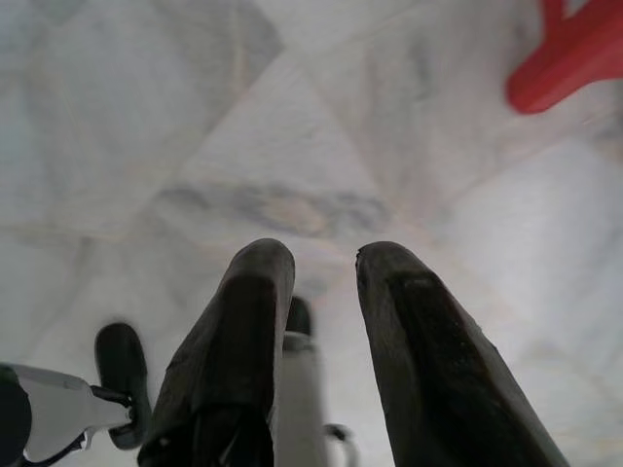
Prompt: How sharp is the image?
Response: The image is soft and somewhat blurry, especially in the background.

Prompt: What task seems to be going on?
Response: The gripper is held open over the floor with nothing between its fingers, so no clear task is shown.

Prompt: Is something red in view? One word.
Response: Yes

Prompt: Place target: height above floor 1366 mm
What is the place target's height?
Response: 1366 mm

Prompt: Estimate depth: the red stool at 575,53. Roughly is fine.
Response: Roughly 49 centimeters from the viewpoint.

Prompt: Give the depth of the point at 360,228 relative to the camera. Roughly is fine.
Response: The camera is 65 centimeters from the point at 360,228.

